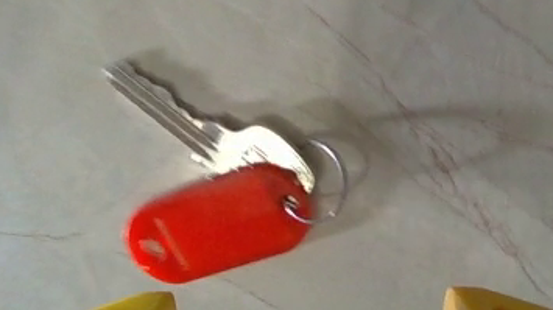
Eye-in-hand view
Q: Width across the red key, please.
A: around 2 centimeters
Q: Where along the depth axis is the red key, counting from the camera?
A: around 14 centimeters
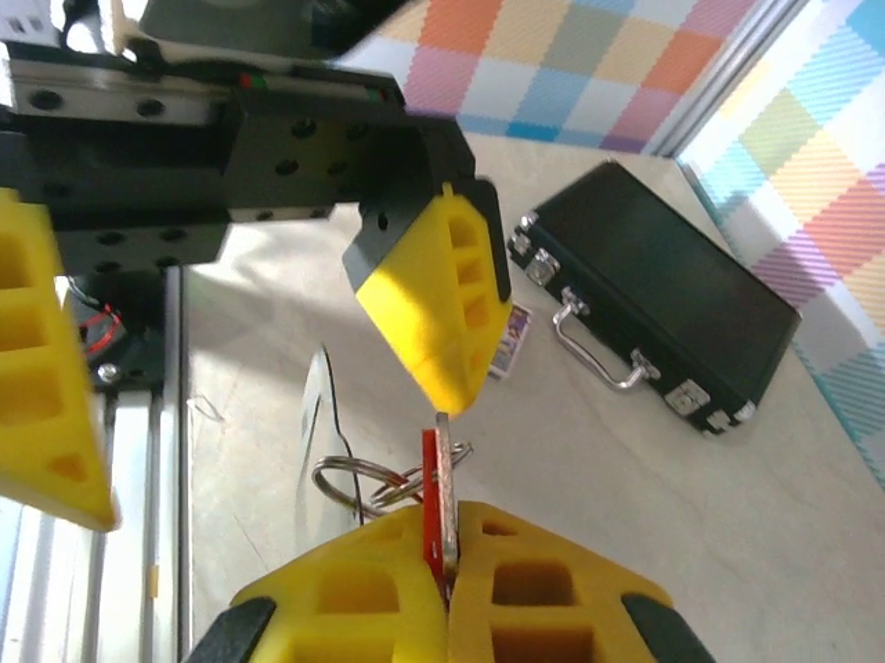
Q: Where along the depth axis is the black case, counting from the camera?
A: around 56 centimeters
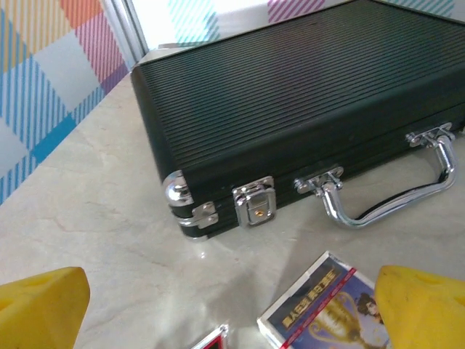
Q: Where along the depth axis is the metal handle, counting from the camera?
A: around 19 centimeters
